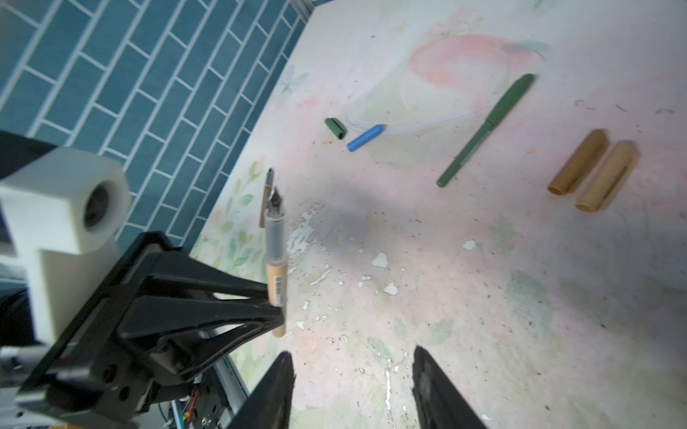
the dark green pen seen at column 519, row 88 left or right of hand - right
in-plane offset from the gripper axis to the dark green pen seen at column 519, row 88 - right: 18.4 centimetres, up: 9.3 centimetres
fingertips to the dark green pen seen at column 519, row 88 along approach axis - 22.8 centimetres
